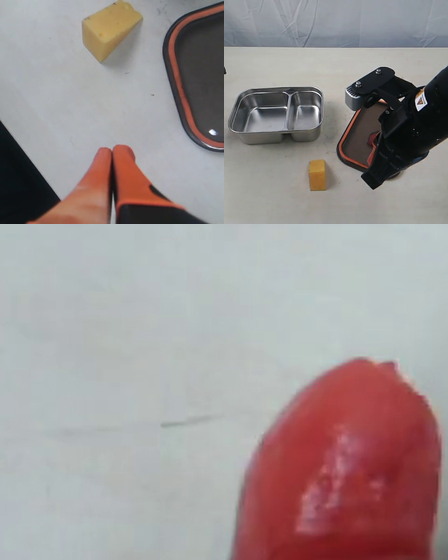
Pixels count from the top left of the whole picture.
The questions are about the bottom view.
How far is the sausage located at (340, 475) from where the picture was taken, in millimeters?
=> 98 mm.
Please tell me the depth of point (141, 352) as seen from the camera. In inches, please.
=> 7.6 in.
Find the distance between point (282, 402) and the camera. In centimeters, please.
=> 20.0 cm.
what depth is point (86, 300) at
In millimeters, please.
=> 191 mm.
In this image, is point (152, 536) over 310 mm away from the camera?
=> No.
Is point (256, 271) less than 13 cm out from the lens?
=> No.
